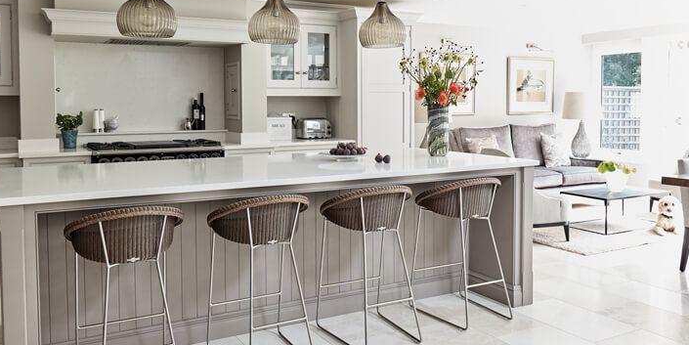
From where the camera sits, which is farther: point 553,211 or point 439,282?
point 553,211

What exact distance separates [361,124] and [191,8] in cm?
203

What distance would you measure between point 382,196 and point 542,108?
6393 mm

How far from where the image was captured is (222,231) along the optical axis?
2.76m

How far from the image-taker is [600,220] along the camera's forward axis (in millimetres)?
6580

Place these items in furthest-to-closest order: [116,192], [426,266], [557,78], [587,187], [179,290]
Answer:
[557,78] > [587,187] > [426,266] > [179,290] > [116,192]

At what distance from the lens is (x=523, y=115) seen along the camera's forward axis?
341 inches

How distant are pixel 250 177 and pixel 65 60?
3.07 m

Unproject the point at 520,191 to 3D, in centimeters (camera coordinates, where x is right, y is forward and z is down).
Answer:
(107, 388, 11)

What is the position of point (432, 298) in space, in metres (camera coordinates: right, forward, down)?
(0.55, 3.99, 0.80)

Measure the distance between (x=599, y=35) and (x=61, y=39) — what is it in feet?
23.6

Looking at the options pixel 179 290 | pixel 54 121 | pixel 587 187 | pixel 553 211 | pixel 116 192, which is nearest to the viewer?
pixel 116 192

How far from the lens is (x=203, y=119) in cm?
577

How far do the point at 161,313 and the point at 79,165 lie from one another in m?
1.04

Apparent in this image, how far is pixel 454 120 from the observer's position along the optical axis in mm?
7959

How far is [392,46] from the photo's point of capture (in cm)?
392

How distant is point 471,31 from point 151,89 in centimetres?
439

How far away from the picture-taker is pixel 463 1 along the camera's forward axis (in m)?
6.45

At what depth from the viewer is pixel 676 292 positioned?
4.20 m

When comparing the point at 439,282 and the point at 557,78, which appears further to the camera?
the point at 557,78

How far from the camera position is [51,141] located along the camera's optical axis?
473cm

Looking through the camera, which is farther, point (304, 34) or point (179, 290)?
point (304, 34)

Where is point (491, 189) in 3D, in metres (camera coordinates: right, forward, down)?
(0.80, 3.45, 0.09)
